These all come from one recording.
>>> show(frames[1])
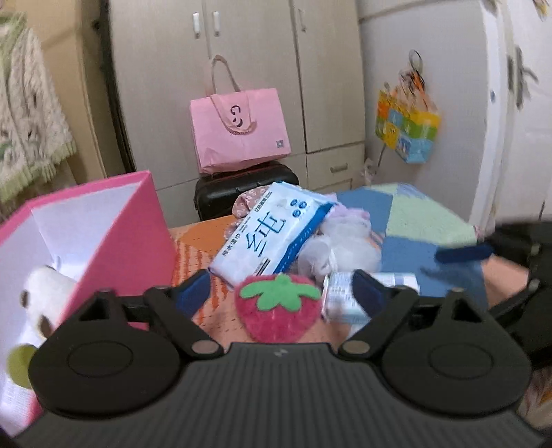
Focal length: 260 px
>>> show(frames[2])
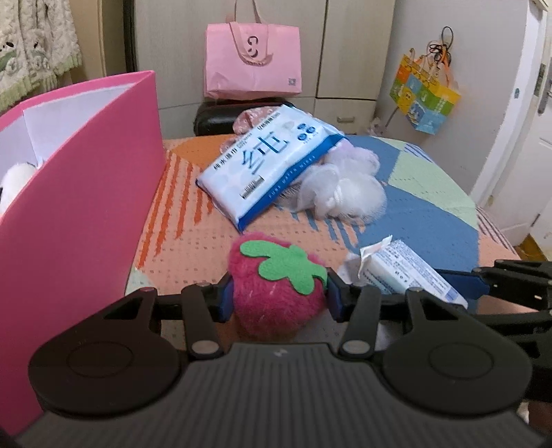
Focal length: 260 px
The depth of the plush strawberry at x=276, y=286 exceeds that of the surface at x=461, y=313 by 5.9cm.
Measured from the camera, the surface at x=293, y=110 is 23.5cm away.
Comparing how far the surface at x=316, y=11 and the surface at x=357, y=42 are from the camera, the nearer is the surface at x=316, y=11.
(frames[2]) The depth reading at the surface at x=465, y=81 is 60.6cm.
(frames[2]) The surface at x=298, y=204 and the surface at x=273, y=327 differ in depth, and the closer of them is the surface at x=273, y=327.
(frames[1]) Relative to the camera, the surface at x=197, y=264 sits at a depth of 27.6cm.
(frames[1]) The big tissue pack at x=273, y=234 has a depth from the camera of 23.0cm.
